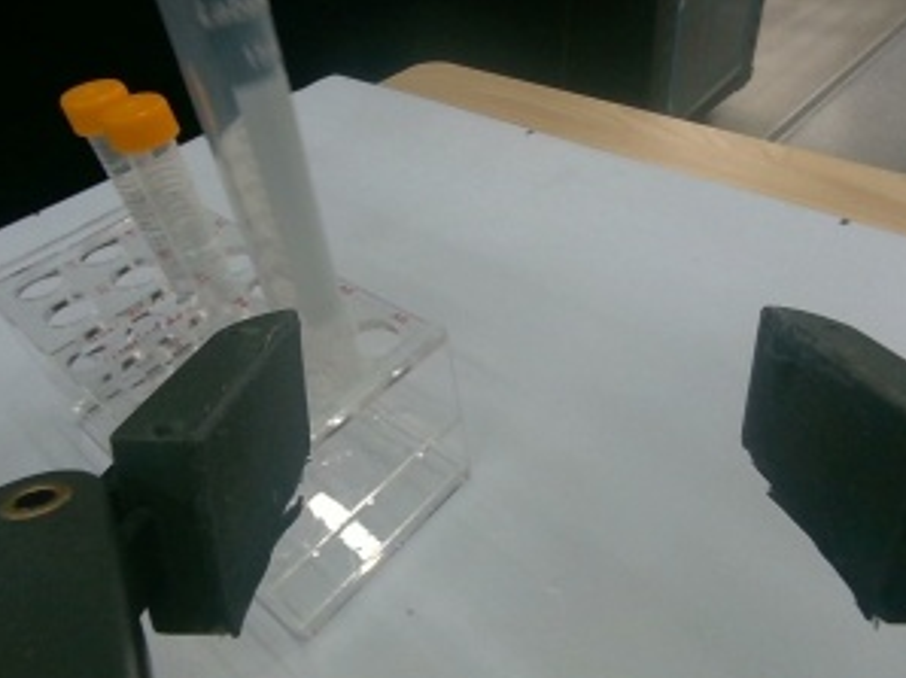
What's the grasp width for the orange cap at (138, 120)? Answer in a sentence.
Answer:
For the orange cap at (138, 120), the width is 0.8 inches.
